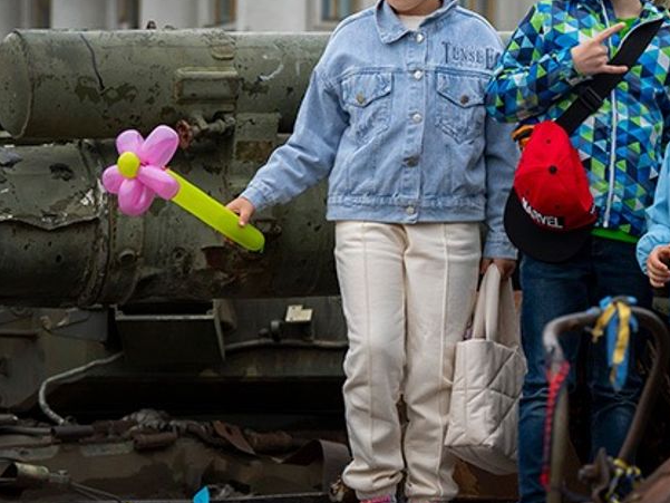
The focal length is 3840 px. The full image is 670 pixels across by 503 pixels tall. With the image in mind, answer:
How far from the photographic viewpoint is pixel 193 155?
45.1 ft

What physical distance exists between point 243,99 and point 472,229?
3895mm

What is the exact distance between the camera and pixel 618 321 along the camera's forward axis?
707 centimetres

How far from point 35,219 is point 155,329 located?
107 inches

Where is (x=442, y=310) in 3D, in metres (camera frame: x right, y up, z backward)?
(0.27, -0.15, -9.83)

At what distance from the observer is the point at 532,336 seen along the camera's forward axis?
959cm

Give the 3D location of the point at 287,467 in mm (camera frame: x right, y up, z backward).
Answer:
(-186, -840, -14945)

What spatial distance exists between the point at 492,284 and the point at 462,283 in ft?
0.26

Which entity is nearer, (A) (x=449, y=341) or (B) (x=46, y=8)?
(A) (x=449, y=341)

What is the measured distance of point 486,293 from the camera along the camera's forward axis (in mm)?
9929

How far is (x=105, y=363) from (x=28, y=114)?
3734mm

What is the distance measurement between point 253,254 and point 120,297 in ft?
1.96

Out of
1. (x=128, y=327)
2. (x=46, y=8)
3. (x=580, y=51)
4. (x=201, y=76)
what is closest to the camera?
(x=580, y=51)

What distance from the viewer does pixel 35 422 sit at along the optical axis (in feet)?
56.3

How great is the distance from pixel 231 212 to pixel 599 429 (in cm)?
112

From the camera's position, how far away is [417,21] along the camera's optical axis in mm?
10078

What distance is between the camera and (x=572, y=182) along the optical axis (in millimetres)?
9263

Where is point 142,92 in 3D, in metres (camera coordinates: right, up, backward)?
(-0.68, 0.56, -13.53)

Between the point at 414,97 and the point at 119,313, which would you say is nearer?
the point at 414,97

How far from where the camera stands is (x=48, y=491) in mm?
12954

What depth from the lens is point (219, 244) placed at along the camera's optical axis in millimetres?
13975

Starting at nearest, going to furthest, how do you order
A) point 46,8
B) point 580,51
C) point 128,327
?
1. point 580,51
2. point 128,327
3. point 46,8

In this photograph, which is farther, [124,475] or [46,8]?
[46,8]
